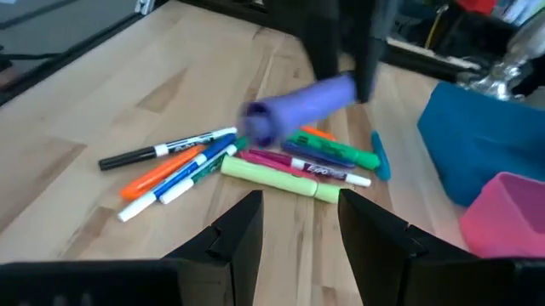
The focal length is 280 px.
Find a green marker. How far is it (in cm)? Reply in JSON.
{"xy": [364, 158], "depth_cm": 32.2}
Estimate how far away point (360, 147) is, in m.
0.356
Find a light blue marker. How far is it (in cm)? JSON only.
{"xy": [139, 204], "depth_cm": 22.0}
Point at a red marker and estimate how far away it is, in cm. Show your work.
Pixel: (284, 160)
Edge pixels: (250, 150), (370, 185)
Size in the image = √((370 - 250)² + (185 - 150)²) = 125 px
True size ≈ 13.7 cm
Distance from the camera = focal length · true size / size in the image = 280 · 13.7 / 125 = 30.7 cm
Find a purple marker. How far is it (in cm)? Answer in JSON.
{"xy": [275, 115], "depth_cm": 10.6}
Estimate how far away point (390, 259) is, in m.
0.066
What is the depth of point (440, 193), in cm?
32.8
